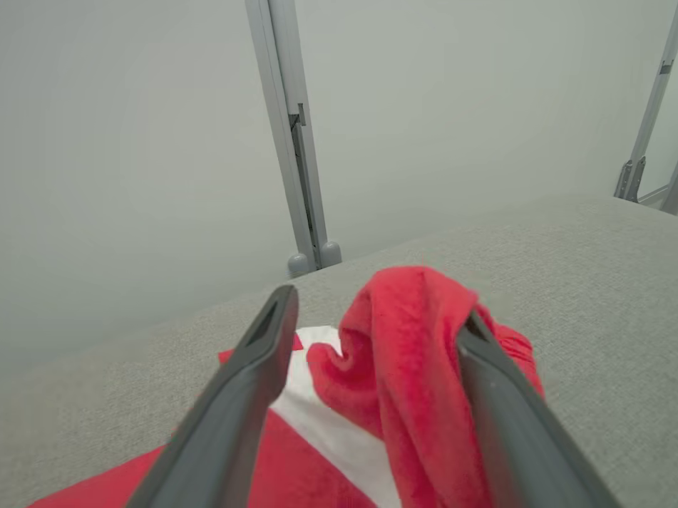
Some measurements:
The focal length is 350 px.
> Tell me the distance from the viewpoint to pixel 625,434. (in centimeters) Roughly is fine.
20
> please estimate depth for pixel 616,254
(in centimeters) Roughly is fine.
38
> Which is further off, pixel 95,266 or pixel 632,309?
pixel 95,266
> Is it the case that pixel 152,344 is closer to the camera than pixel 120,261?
Yep
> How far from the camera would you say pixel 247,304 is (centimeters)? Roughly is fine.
36
